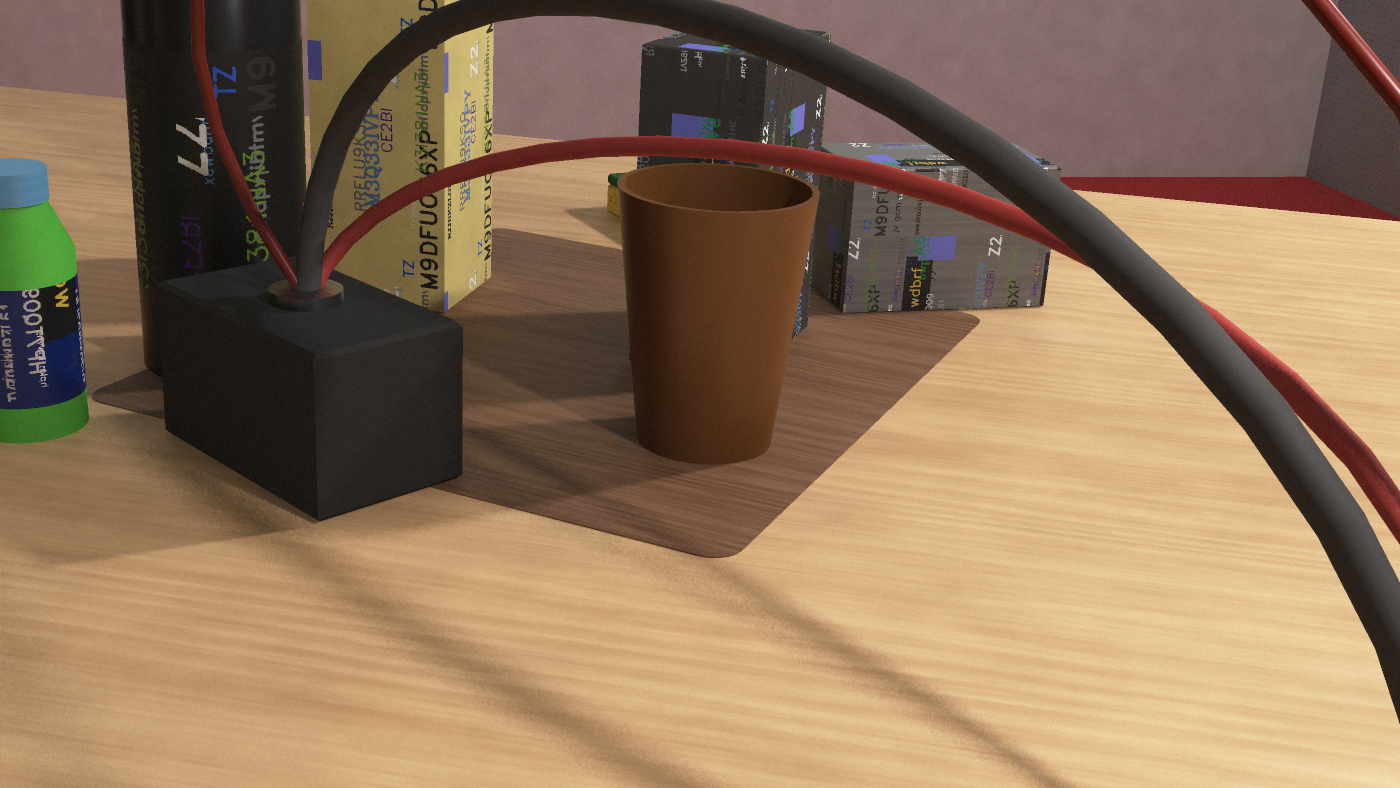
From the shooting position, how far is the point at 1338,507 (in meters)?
0.35

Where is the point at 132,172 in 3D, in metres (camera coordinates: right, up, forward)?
(-0.251, 0.098, 0.743)

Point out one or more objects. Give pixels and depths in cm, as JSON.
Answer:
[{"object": "cup", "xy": [711, 302], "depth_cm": 67.0}]

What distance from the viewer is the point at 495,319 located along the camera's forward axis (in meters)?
0.86

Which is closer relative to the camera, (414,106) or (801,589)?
(801,589)

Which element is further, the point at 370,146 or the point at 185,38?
the point at 370,146

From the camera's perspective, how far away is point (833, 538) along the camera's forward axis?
64.5 centimetres

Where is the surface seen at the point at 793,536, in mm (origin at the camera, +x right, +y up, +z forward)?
(36, -55, 645)

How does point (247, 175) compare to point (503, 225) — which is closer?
point (247, 175)

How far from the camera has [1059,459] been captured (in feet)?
2.40

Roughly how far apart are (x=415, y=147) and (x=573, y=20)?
3147 millimetres

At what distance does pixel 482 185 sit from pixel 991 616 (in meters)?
0.42

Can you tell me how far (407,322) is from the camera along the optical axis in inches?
25.49

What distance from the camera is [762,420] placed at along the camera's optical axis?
2.317ft

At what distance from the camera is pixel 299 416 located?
2.043ft

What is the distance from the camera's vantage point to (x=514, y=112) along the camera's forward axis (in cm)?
394.2

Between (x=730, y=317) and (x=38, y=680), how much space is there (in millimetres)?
292

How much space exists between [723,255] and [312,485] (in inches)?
7.12
